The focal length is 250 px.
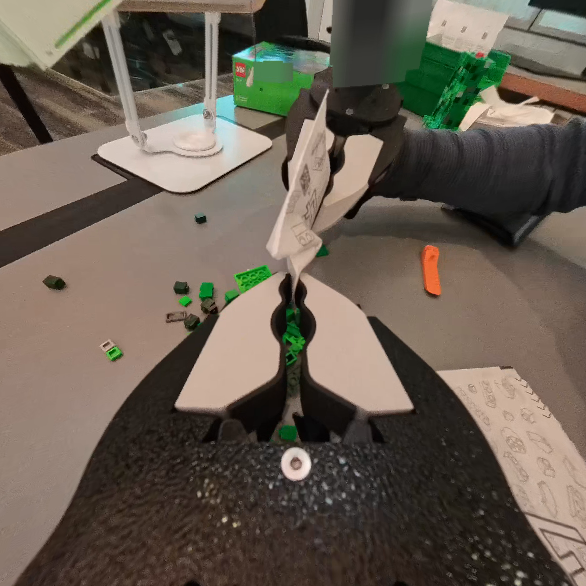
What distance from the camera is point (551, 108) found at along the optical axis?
2.383 feet

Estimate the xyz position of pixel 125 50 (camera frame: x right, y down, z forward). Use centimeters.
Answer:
(-153.0, -221.8, 225.2)

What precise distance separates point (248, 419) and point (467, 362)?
0.231m

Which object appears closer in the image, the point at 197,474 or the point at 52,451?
the point at 197,474

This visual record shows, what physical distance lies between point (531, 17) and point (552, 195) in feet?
13.805

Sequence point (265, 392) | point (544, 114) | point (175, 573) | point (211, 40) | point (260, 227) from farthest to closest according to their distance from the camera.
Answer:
point (544, 114)
point (211, 40)
point (260, 227)
point (265, 392)
point (175, 573)

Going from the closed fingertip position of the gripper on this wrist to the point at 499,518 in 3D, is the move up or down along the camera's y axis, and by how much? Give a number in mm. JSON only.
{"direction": "down", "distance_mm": 51}

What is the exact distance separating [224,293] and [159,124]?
1.242 feet

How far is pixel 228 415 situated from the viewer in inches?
2.46

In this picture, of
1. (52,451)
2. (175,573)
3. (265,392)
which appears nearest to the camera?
(175,573)

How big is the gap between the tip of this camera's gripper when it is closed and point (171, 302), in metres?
0.132

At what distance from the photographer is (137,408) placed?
63 mm

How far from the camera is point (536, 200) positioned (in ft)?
0.964

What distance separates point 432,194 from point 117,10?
37.1cm

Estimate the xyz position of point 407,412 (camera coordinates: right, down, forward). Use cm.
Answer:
(2.9, 3.1, 6.3)

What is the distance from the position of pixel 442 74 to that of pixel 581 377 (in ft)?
2.239

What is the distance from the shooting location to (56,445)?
14.8 centimetres

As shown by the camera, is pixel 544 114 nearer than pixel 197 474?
No

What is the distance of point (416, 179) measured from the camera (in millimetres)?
282

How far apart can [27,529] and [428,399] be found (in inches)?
8.08

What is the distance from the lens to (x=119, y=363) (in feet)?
0.594

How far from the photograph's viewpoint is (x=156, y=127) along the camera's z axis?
399 mm

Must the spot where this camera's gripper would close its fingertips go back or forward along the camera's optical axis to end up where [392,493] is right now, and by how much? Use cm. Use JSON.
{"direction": "back", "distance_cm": 9.8}

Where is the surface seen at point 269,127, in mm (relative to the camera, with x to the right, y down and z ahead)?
(-46, -320, 475)

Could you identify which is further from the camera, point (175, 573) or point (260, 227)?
point (260, 227)

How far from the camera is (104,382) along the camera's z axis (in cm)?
17.2

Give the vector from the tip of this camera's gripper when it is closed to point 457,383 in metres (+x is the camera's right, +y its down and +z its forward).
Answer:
(0.129, 0.080, 0.050)
